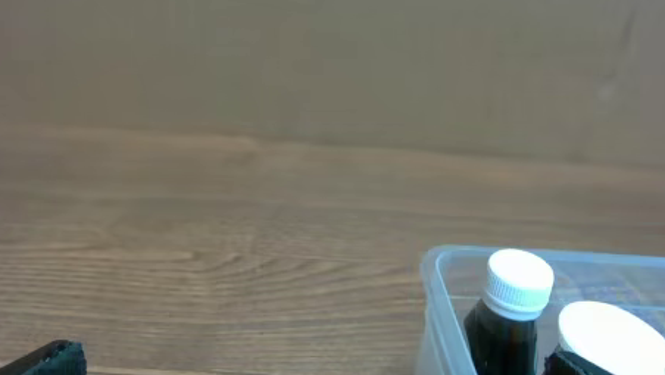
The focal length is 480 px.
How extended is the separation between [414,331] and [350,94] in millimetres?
334

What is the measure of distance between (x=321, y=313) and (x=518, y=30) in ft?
1.38

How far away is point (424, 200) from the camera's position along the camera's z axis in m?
0.51

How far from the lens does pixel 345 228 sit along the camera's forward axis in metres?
0.45

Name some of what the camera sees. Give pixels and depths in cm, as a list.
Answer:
- brown cardboard wall [283, 37]: 55.3 cm
- bottles [509, 334]: 22.1 cm

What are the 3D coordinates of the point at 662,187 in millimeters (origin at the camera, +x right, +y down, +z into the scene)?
(411, 0, 610)

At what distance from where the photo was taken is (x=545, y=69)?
59.4cm

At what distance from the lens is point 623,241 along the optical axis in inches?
18.95

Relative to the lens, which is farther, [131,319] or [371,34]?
[371,34]

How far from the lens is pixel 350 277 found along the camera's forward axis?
1.269ft

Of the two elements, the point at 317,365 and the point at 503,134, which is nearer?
the point at 317,365

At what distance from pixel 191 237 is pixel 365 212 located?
171 millimetres

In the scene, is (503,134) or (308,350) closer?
(308,350)

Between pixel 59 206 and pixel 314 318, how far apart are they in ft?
0.87

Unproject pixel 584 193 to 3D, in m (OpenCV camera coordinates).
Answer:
(0.295, 0.007, 0.570)

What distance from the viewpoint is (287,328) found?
0.33 meters

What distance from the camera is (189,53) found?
55.4 cm

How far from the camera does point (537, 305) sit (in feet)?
0.71
